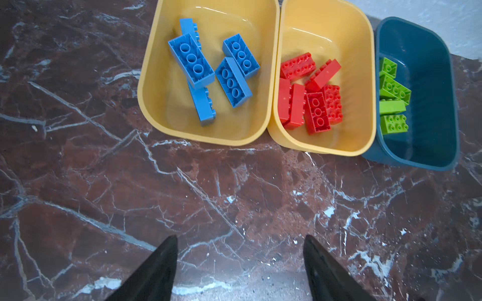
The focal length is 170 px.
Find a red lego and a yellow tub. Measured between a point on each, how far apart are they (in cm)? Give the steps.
Red lego: pixel (300, 66), depth ≈ 29.7 cm
Yellow tub: pixel (250, 18), depth ≈ 30.1 cm
Difference across the image ≈ 12.0 cm
Depth difference = 30.1 - 29.7 = 0.4 cm
Straight-line distance = sqrt(difference across the image^2 + depth difference^2) = sqrt(12.0^2 + 0.4^2) = 12.0 cm
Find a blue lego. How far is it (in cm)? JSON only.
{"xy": [238, 92], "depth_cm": 26.0}
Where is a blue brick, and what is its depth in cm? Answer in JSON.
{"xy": [191, 60], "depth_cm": 23.0}
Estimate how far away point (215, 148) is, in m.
0.270
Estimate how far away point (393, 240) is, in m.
0.306
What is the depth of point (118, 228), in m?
0.228
